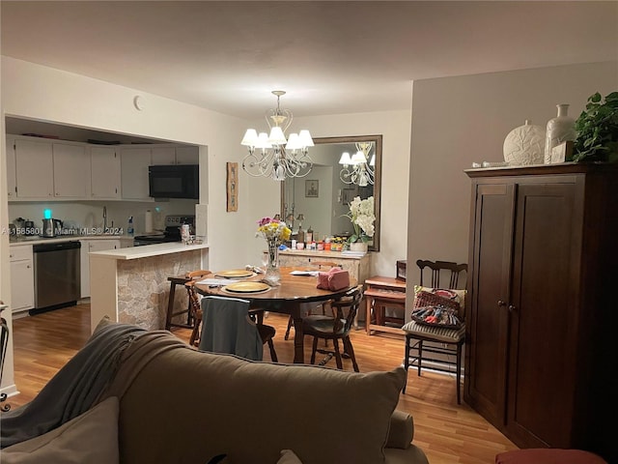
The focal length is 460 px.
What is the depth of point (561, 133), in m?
2.68
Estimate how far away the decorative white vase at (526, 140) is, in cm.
293.0
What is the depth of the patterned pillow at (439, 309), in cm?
357.6
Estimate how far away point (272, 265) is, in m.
4.03
